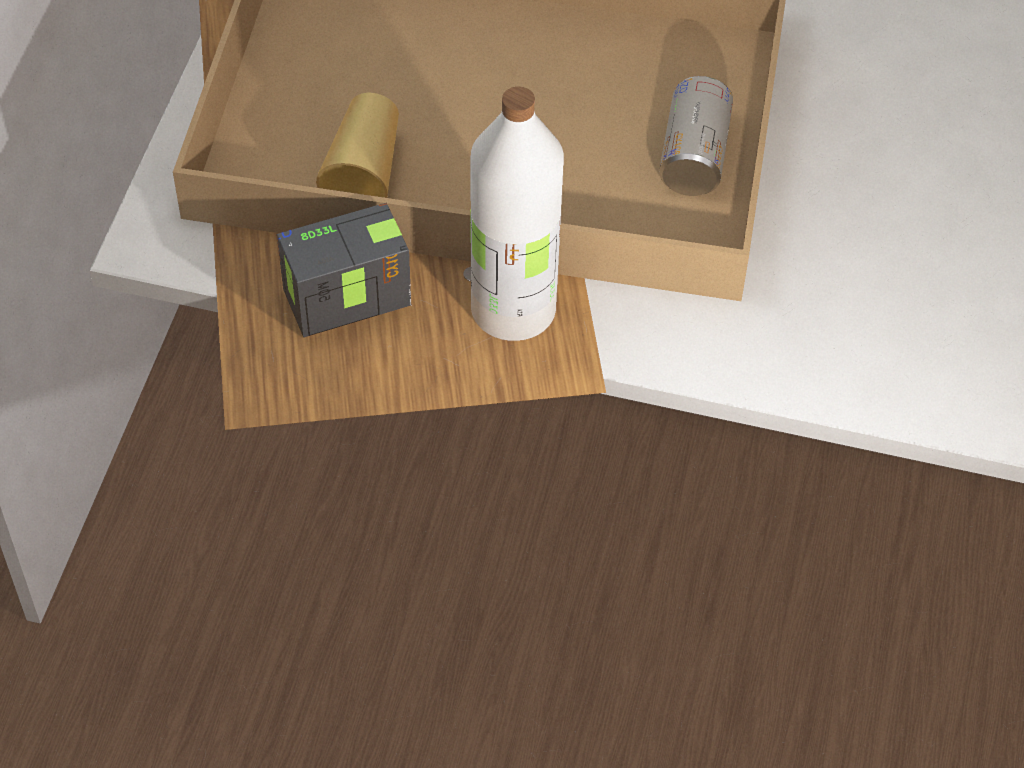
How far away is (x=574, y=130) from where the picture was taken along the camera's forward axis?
2317 millimetres

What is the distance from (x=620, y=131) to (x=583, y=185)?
0.090 metres

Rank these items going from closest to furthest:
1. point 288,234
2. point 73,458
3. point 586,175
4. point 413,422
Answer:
point 288,234, point 586,175, point 73,458, point 413,422

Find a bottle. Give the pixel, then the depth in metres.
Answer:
(515, 221), 1.997 metres

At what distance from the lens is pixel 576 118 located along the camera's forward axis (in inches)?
91.61

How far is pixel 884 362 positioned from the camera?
2142mm

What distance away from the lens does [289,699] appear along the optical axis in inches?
111.35

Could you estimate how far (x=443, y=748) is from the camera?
278.9cm

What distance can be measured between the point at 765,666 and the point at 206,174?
1.130 meters

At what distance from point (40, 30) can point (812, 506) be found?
4.188ft

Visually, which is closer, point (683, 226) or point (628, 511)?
point (683, 226)

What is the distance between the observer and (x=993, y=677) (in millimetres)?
2863

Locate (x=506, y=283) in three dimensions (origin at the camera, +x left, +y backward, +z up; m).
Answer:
(0.005, -2.075, 0.099)

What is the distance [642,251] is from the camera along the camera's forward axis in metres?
2.148

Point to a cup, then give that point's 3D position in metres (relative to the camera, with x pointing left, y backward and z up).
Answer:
(362, 148), at (0.156, -2.199, 0.246)

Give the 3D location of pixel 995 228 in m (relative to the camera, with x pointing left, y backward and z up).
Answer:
(-0.516, -2.247, 0.166)

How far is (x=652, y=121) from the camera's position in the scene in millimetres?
2326

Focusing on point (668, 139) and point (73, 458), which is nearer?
point (668, 139)

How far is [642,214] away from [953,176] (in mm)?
346
